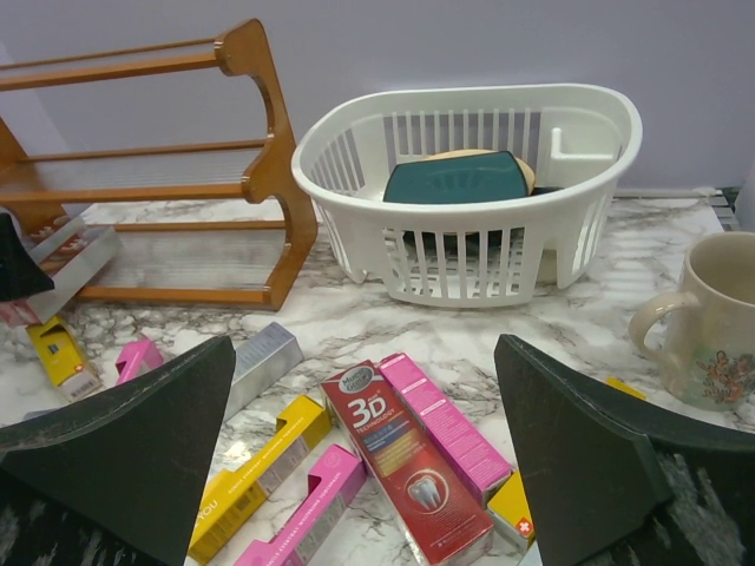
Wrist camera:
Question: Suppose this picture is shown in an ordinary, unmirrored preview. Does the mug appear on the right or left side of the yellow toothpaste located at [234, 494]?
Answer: right

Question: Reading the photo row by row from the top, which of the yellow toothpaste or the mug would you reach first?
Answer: the mug

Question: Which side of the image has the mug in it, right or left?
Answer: right

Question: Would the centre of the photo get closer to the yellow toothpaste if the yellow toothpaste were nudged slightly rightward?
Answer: yes

